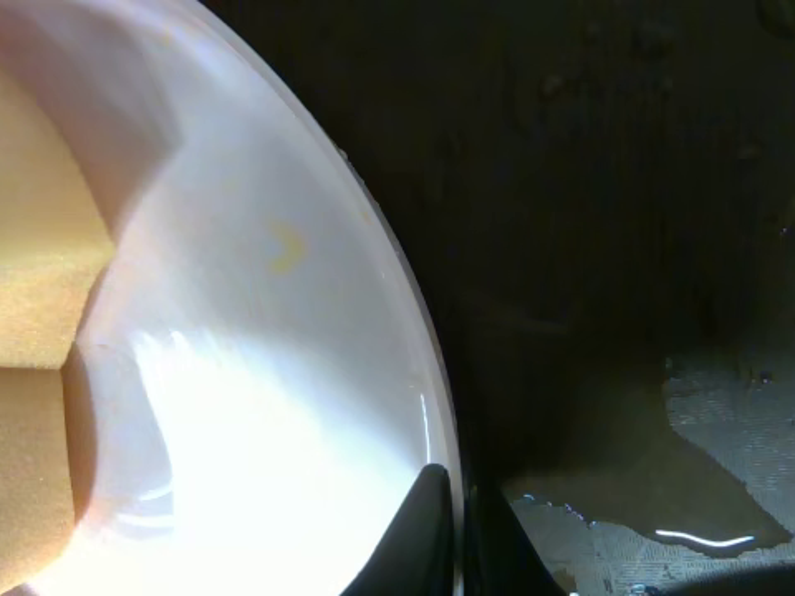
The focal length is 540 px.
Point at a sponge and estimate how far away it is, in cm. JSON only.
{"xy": [20, 240], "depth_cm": 10.5}
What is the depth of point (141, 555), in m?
0.131
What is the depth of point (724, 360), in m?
0.083
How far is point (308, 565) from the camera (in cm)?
11.5
